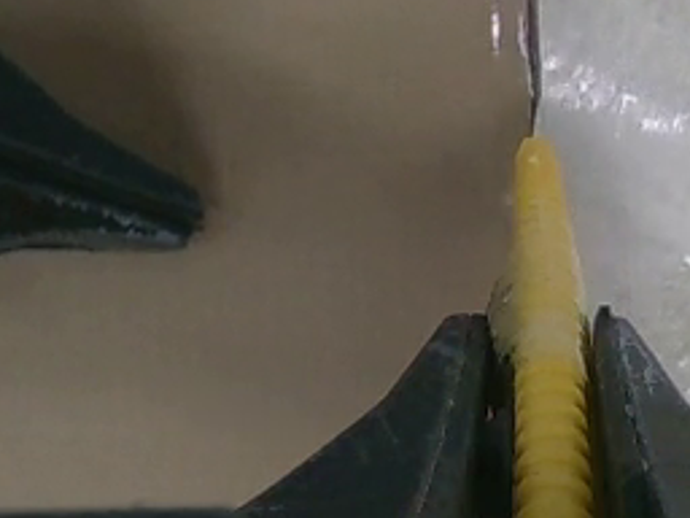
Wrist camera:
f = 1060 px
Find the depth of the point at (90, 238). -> 7.7 inches.
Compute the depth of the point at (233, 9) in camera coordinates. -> 8.6 inches.
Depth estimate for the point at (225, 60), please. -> 8.6 inches.
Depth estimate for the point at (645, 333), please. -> 9.8 inches.
